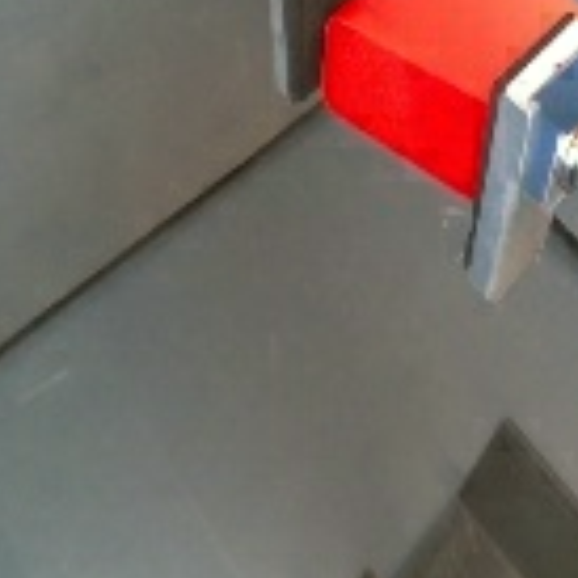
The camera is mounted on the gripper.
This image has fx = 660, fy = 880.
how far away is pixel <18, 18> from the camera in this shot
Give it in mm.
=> Approx. 361 mm
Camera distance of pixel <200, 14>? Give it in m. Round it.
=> Approx. 0.40 m
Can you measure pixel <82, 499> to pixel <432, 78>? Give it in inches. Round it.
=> Approx. 11 in
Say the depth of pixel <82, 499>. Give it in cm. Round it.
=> Approx. 34 cm
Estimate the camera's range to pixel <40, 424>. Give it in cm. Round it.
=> Approx. 36 cm
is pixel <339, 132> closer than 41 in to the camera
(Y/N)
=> Y
